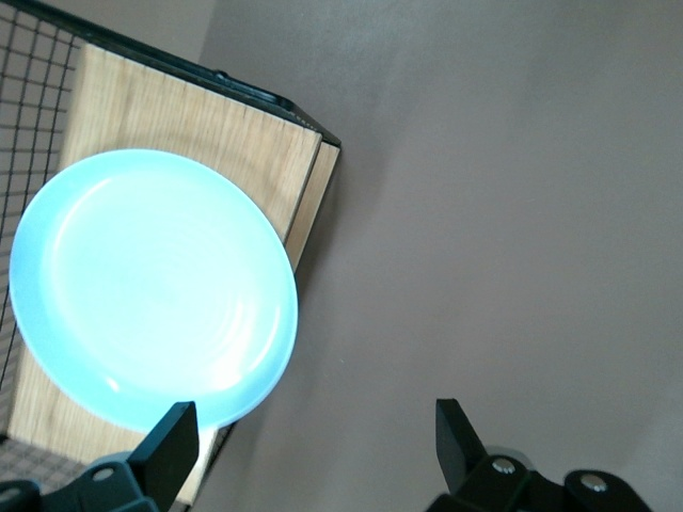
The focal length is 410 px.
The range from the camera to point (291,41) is 0.38 metres.
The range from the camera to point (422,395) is 0.45 metres.
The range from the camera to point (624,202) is 0.39 metres.
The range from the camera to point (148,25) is 0.39 metres.
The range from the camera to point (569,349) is 0.43 metres.
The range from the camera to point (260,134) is 0.25 metres.
